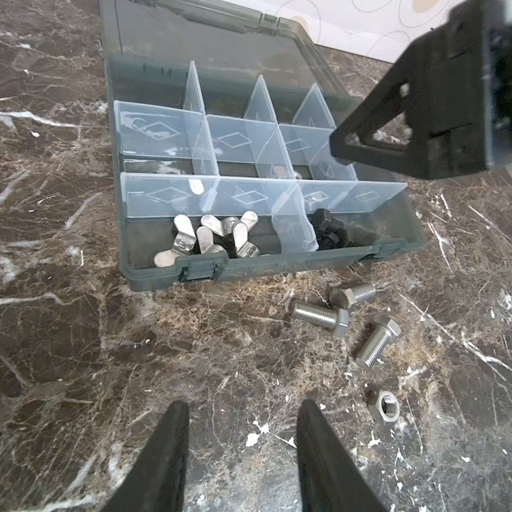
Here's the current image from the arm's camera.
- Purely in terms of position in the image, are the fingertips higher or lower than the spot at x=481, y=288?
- lower
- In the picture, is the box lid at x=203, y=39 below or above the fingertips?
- above
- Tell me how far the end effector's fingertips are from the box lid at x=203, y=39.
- 0.434m
